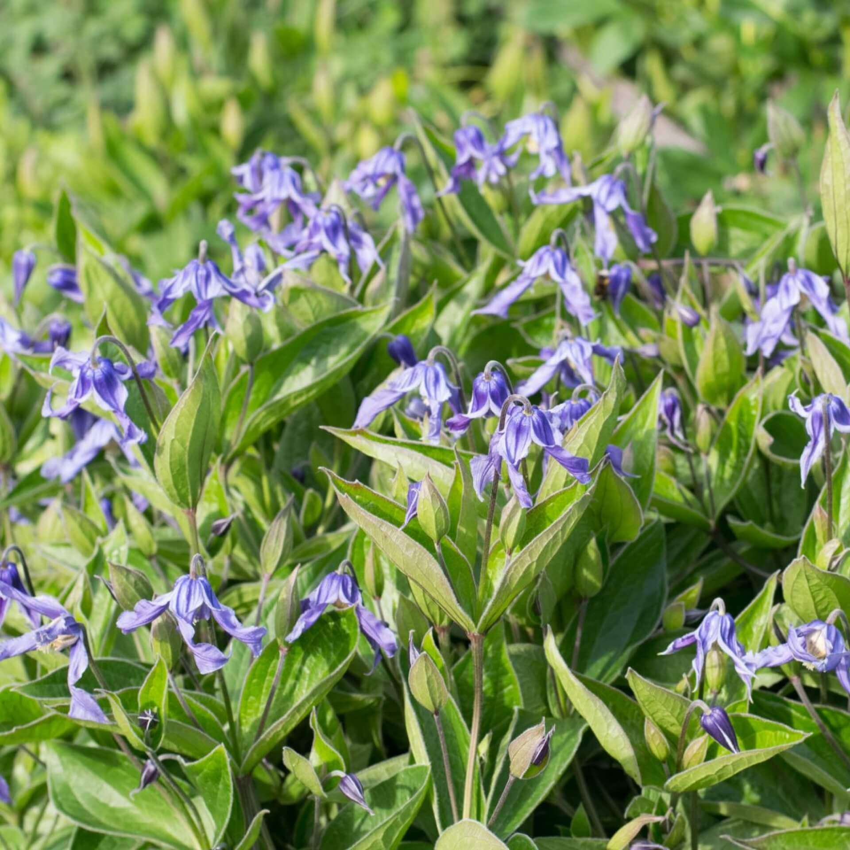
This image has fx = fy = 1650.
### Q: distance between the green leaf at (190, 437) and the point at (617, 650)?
6.8 in

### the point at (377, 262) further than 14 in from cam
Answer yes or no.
Yes

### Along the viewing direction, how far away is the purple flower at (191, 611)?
21.0 in

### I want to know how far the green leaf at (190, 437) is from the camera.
22.2 in

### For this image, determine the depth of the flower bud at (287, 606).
22.5 in

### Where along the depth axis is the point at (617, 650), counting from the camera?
23.6 in

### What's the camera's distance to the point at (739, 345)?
25.1 in

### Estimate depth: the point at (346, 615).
22.6 in

